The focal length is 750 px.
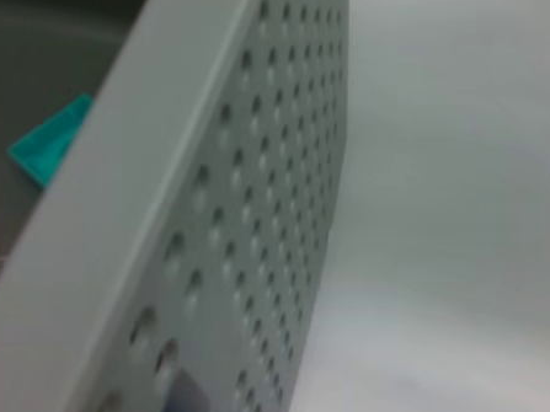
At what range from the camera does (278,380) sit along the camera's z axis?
187mm

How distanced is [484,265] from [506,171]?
1.42 inches

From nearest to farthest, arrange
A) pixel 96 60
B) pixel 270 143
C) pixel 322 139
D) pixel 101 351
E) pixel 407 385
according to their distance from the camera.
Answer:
1. pixel 101 351
2. pixel 270 143
3. pixel 322 139
4. pixel 407 385
5. pixel 96 60

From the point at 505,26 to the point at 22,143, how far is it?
178 mm

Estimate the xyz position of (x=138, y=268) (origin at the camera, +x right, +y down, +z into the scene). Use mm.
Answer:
(-14, 7, 80)

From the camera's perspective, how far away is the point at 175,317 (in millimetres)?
96

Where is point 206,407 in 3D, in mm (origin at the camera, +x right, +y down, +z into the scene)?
(-11, 32, 119)

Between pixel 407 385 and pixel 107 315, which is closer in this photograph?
pixel 107 315

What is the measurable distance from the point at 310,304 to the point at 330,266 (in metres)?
0.019

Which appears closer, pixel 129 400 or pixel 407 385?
pixel 129 400

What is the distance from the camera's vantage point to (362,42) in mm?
280

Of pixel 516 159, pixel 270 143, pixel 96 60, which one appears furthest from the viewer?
pixel 96 60

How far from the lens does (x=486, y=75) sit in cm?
26.6

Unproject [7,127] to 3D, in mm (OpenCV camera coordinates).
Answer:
(-95, -28, 273)

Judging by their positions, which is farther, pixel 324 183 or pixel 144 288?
pixel 324 183

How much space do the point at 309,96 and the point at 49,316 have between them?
0.094m

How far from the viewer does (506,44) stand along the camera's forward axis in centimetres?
27.3

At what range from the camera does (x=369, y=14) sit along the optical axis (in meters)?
0.288

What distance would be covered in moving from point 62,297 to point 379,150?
0.188 meters

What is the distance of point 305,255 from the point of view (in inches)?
7.64

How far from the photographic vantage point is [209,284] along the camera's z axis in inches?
4.27

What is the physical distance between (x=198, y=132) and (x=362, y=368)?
0.142m

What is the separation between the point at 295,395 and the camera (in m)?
0.213
